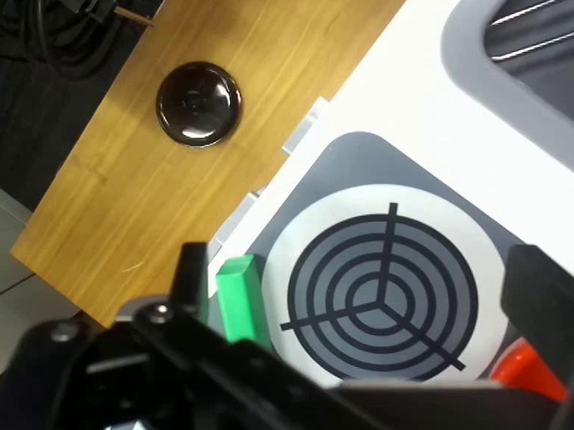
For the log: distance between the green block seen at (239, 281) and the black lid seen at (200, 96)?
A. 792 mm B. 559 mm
B
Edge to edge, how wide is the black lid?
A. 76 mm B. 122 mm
B
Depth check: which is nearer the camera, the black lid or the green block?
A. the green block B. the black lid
A
